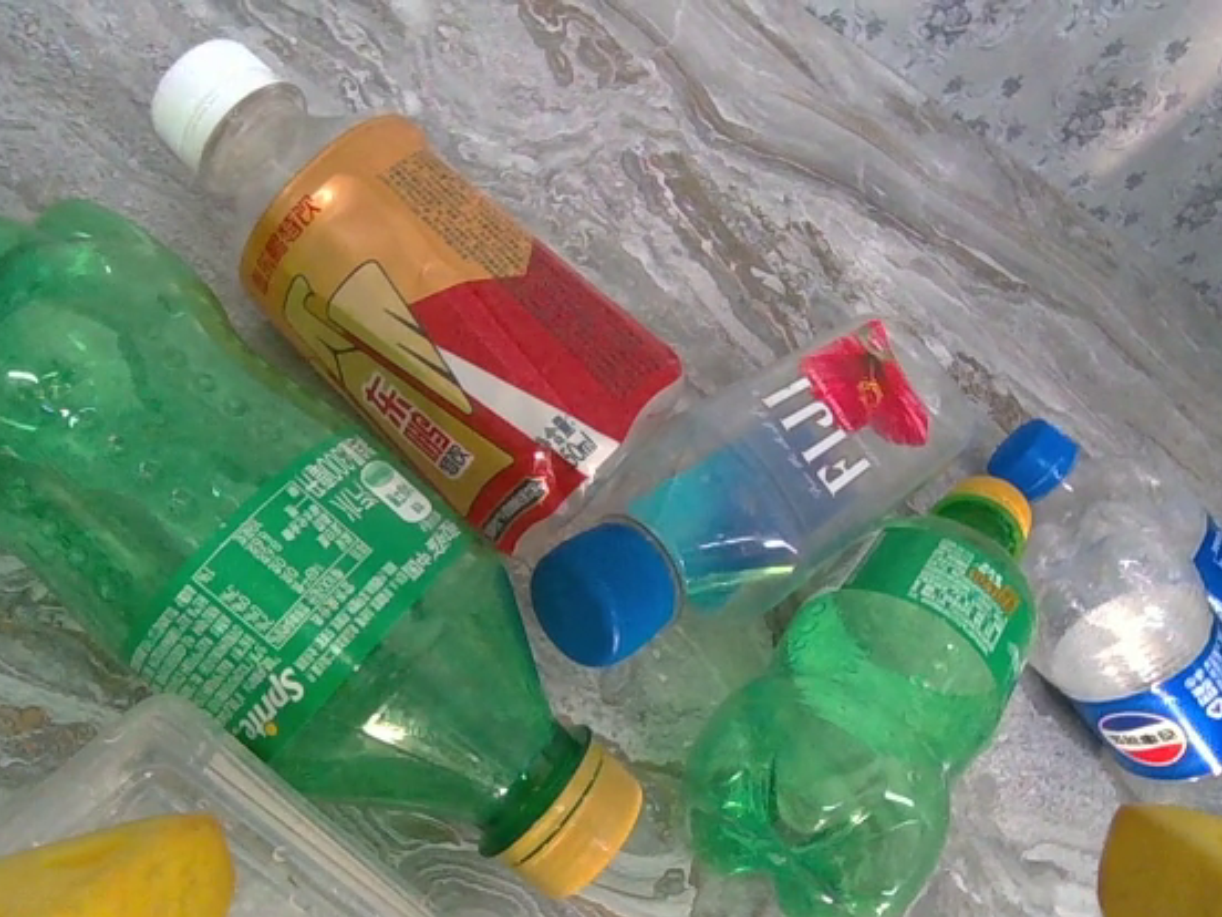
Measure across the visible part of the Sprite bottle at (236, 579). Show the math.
Actual size: about 5.6 cm
Edge pixels: (153, 686), (355, 428)
Size in the image = sqrt((355 - 153)^2 + (686 - 428)^2) = 328 px
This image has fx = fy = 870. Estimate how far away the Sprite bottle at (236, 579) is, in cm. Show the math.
Depth = focal length * actual size / size in the image = 870 * 5.6 / 328 = 14.9 cm
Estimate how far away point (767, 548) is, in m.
0.209
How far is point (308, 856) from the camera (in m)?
0.130
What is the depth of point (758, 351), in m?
0.317
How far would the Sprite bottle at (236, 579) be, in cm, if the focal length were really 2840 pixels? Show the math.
Depth = focal length * actual size / size in the image = 2840 * 5.6 / 328 = 48.5 cm
